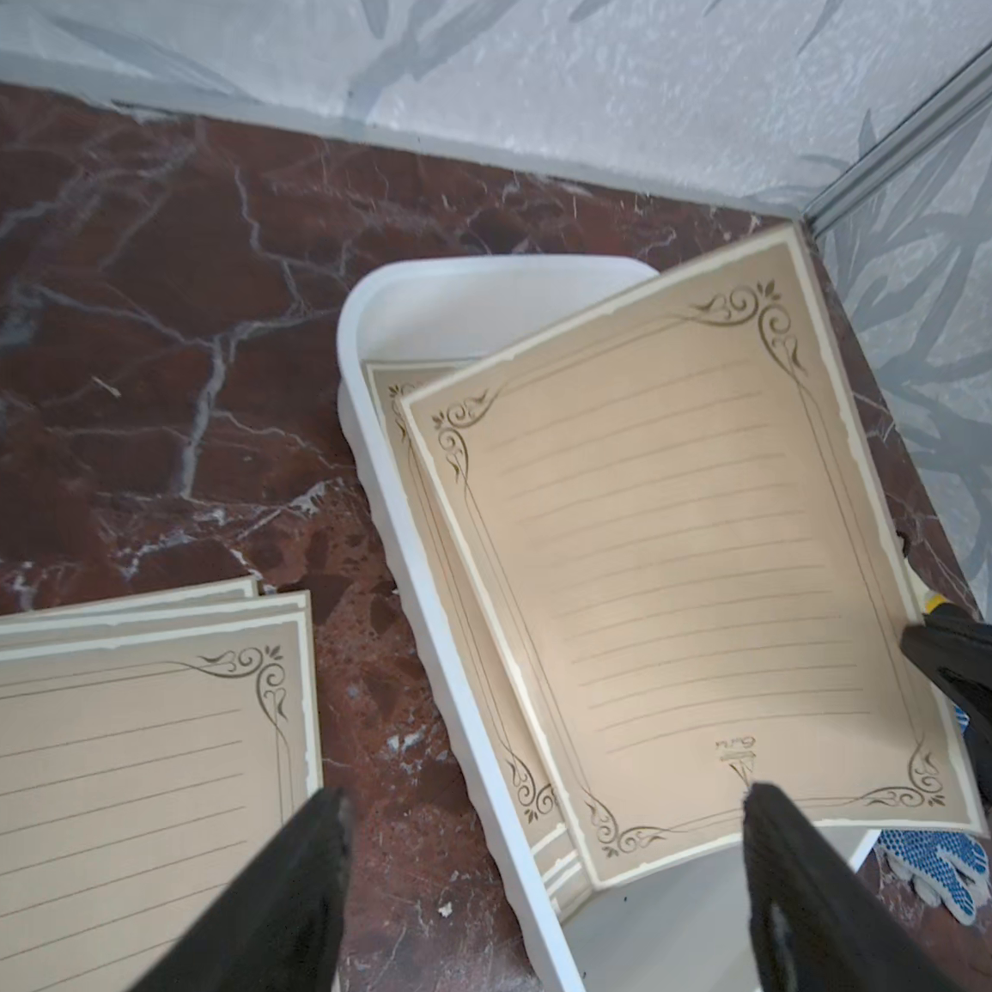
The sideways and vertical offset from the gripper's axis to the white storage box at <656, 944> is 2.2 in to the right and 9.1 in down.
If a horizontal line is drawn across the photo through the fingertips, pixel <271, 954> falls below it.
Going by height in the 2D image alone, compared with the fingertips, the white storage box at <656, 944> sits lower.
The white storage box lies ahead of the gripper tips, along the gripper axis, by 3.9 in.
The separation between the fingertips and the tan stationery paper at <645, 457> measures 6.2 in.
